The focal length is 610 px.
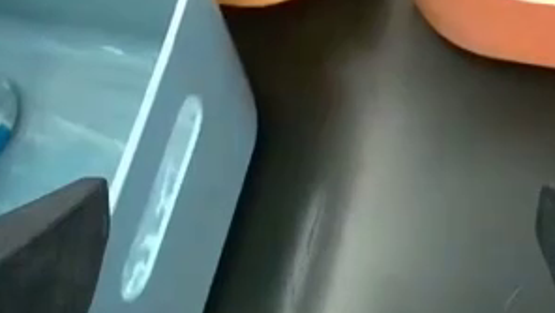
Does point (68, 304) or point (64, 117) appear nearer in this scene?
point (68, 304)

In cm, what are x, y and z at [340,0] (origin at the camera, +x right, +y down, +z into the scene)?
(3.0, -7.4, 28.5)

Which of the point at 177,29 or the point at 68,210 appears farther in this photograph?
the point at 177,29

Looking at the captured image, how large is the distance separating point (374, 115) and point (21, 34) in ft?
0.643

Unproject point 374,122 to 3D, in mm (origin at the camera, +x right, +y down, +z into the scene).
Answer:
(42, -15, 265)

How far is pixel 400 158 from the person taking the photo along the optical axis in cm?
25.7

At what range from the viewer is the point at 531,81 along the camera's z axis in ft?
0.821

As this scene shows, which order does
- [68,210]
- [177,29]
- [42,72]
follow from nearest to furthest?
[68,210]
[177,29]
[42,72]

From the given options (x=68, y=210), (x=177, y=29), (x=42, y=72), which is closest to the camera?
(x=68, y=210)

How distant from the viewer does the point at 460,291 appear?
0.778 ft

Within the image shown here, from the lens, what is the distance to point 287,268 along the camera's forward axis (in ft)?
0.845

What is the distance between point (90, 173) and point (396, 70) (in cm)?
15.0

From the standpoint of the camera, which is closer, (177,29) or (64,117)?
(177,29)

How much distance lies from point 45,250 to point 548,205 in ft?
0.267

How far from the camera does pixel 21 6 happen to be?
0.996ft

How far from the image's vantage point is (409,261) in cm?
24.5

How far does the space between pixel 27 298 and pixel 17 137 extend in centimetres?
24.9

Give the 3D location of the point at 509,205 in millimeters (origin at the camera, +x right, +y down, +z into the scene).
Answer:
(90, 19, 240)

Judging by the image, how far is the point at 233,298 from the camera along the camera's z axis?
0.854ft

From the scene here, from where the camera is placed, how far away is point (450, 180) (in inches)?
9.81

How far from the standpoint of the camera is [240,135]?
0.242 m

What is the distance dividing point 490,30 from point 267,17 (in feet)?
0.377

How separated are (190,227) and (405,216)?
0.091 meters
